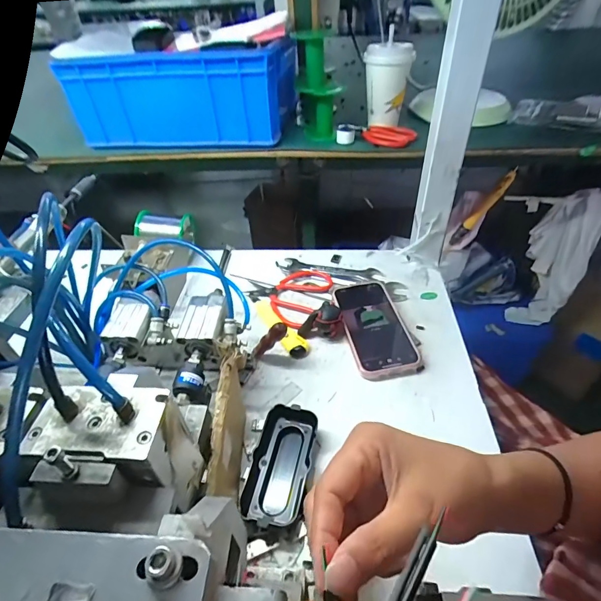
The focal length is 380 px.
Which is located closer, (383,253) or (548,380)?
(383,253)

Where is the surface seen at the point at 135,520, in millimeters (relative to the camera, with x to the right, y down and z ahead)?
(-84, 111, 194)

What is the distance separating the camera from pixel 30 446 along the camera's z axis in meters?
0.198

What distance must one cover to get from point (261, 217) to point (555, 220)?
1159 mm

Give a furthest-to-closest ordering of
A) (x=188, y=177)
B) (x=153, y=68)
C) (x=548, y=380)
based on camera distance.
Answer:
(x=188, y=177) > (x=548, y=380) > (x=153, y=68)

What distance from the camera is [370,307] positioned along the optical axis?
510 millimetres

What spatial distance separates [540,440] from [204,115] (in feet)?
2.086

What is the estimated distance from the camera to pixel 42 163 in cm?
64.0

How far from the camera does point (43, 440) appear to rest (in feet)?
0.656

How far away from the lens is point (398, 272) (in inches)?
22.89

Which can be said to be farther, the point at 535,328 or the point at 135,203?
the point at 135,203

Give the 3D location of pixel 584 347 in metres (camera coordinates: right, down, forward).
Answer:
(0.715, 0.119, 0.966)

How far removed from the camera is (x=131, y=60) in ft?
1.775

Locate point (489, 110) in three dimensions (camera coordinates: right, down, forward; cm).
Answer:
(30.9, -31.1, 62.9)

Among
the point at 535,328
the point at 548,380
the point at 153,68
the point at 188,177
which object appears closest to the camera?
the point at 153,68

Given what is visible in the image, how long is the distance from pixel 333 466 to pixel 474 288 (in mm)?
848

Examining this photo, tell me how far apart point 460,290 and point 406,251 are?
400 millimetres

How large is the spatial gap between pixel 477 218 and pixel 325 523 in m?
0.764

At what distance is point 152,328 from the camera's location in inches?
15.08

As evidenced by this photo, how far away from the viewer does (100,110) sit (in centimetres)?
59.9

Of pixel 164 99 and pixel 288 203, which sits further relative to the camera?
pixel 288 203

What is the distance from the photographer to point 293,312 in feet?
1.743

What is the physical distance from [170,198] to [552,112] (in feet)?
5.804
